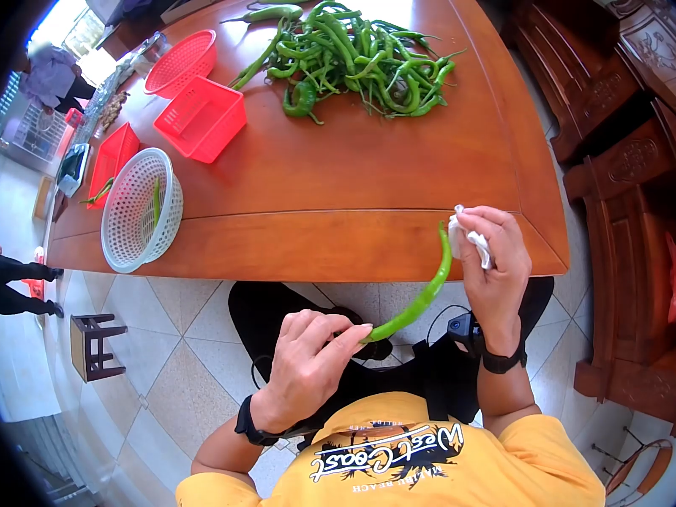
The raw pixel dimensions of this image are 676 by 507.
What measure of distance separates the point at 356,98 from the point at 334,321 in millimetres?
306

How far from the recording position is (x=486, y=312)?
0.207m

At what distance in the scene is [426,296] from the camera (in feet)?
0.739

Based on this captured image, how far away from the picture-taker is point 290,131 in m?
0.342

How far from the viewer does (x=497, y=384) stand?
272 mm

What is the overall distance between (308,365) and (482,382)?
10.17 inches

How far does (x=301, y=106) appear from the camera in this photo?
311 mm

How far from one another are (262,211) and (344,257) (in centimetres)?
12.0

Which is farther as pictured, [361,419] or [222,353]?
[222,353]

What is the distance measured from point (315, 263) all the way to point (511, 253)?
0.211m

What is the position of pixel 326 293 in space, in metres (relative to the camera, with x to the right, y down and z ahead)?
(-0.041, 0.131, 0.861)

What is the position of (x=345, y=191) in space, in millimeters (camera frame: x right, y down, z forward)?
(8, -75, 312)

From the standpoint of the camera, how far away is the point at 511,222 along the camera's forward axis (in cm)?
19.5

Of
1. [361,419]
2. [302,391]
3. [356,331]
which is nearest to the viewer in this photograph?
[302,391]

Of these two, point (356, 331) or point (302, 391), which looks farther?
point (356, 331)

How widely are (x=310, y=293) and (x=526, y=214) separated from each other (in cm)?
68.4

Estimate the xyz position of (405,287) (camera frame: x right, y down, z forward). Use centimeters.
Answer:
(21.7, 10.9, 81.6)

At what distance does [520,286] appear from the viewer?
182 mm

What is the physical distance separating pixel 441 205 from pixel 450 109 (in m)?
0.161

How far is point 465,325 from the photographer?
0.273 meters

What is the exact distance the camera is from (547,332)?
0.760 metres

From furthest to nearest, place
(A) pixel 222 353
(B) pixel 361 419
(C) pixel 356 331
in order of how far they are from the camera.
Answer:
(A) pixel 222 353 > (B) pixel 361 419 > (C) pixel 356 331
